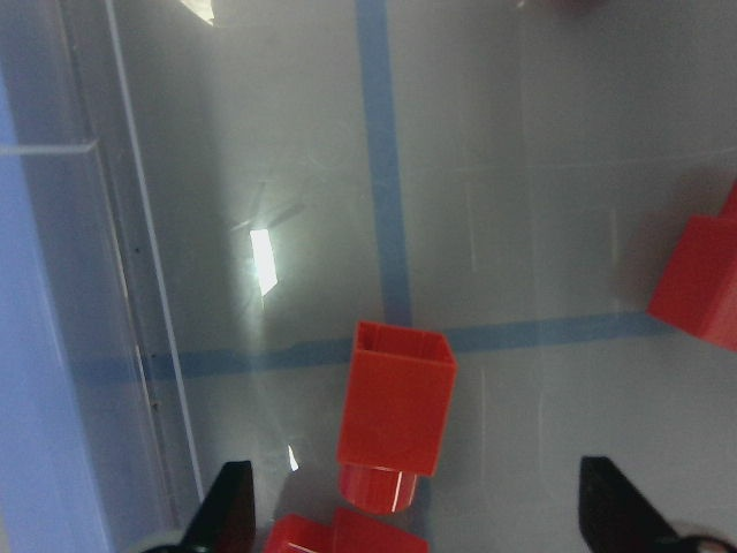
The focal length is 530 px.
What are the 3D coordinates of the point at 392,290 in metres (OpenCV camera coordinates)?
(0.007, 0.006, 0.190)

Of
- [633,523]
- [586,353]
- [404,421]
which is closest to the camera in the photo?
[633,523]

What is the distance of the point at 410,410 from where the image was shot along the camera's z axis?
164 mm

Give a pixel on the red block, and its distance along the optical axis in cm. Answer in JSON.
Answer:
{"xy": [393, 410], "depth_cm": 16.4}

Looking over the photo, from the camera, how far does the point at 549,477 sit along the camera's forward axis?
205mm

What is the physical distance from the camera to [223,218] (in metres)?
0.183

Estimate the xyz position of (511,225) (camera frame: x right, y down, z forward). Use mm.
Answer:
(48, -18, 186)

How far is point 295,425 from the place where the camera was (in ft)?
0.655

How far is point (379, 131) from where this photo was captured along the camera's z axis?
179 mm

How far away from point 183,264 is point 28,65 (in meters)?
0.076

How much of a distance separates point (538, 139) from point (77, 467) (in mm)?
197

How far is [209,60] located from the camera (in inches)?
6.80

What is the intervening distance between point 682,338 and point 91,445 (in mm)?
217

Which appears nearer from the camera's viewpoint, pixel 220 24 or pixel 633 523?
pixel 633 523

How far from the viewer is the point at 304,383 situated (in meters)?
0.196

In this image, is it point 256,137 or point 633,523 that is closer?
point 633,523

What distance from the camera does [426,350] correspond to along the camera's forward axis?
18.3 centimetres

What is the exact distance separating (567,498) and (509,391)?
0.051 meters
